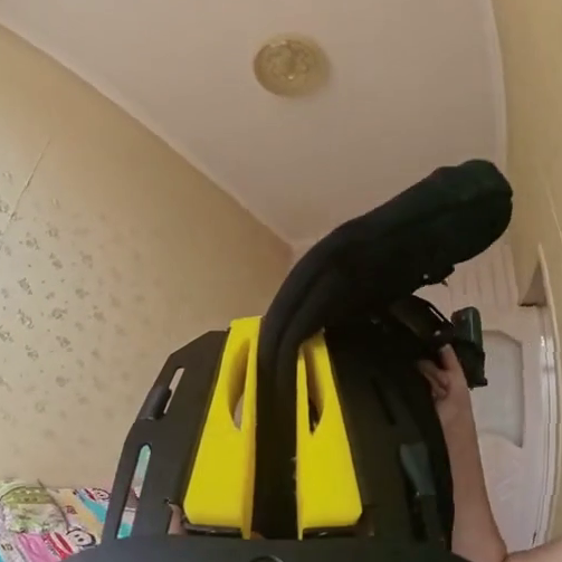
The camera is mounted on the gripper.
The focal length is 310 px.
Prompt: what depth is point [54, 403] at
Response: Somewhere near 1.34 m.

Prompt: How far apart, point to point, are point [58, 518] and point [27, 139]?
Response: It comes to 1.99 m.

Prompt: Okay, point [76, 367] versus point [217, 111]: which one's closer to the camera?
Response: Point [76, 367] is nearer the lens.

